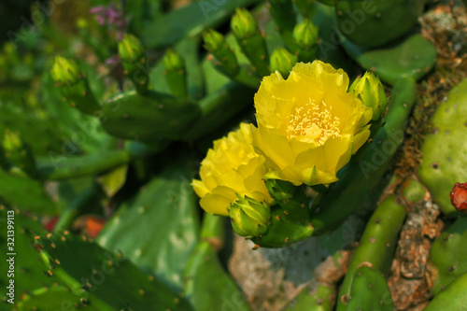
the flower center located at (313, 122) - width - 1 inch
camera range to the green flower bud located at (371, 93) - 17 inches
